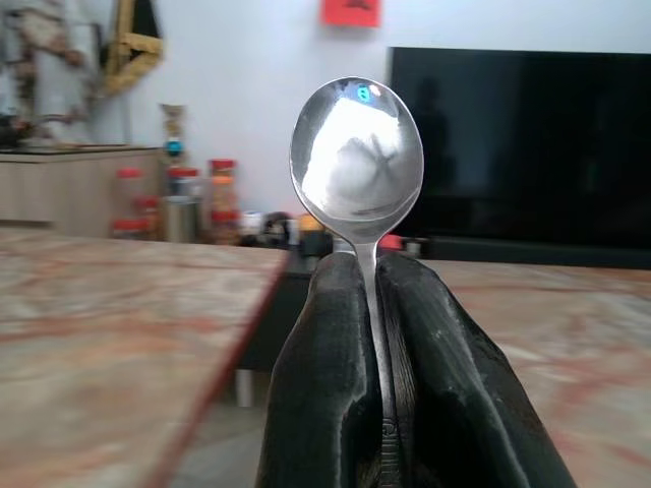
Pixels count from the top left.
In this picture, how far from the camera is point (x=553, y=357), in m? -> 0.463
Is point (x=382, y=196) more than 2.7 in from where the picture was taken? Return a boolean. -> True
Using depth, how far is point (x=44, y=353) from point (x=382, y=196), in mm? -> 466
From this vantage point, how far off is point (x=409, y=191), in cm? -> 12.5
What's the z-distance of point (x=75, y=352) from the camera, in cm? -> 44.2
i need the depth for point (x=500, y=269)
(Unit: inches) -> 33.4
